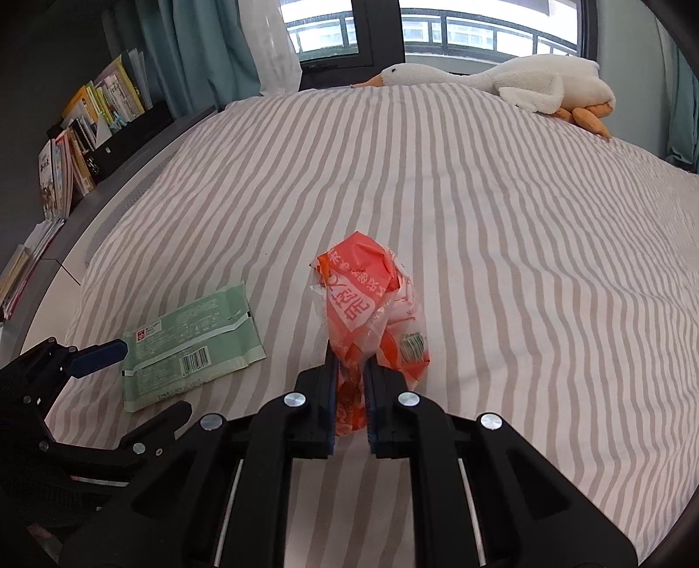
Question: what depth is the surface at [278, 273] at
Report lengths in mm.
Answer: 237 mm

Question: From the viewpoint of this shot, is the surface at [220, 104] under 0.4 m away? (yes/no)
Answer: no

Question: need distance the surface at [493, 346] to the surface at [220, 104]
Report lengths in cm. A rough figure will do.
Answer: 89 cm

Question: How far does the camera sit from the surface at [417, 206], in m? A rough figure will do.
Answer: 0.28 m

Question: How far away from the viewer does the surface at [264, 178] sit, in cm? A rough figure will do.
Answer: 33 cm

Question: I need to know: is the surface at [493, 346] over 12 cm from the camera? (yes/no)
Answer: yes

